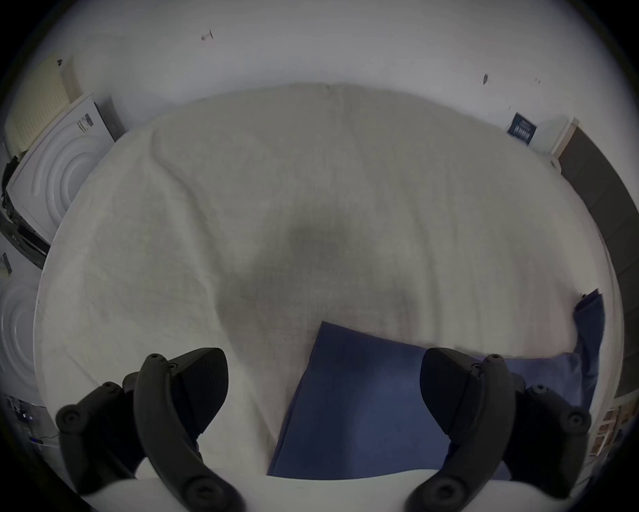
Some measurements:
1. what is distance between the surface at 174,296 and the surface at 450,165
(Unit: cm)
39.7
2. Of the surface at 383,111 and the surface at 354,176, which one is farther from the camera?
surface at 383,111
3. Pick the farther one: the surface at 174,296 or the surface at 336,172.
surface at 336,172
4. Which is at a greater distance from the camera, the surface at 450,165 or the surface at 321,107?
surface at 321,107
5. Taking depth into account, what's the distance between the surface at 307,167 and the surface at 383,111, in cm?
27.1
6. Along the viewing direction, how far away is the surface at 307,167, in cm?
22.1
